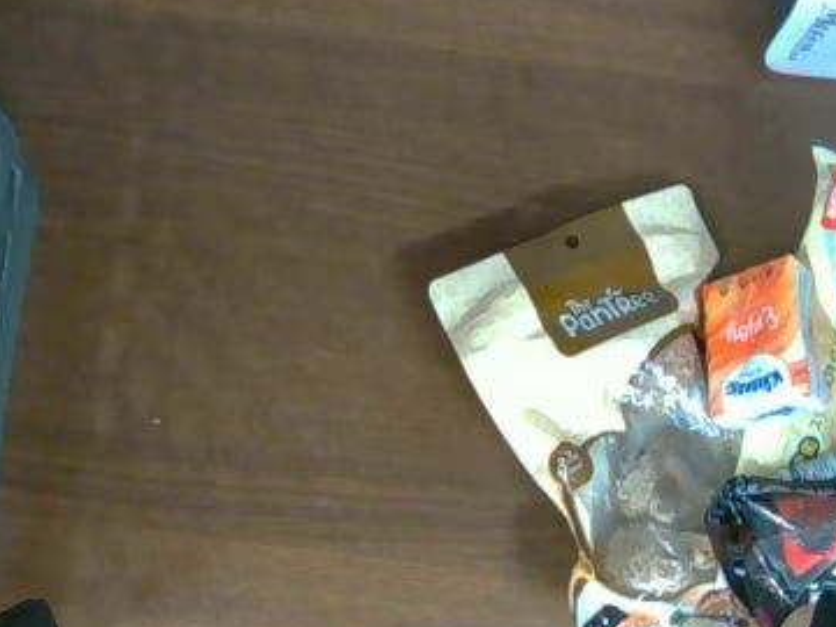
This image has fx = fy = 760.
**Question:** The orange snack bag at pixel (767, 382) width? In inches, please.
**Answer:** 1.8in

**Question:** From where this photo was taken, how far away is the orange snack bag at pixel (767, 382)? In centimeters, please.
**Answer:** 35.1cm

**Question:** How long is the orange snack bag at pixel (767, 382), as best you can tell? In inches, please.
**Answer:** 2.9in

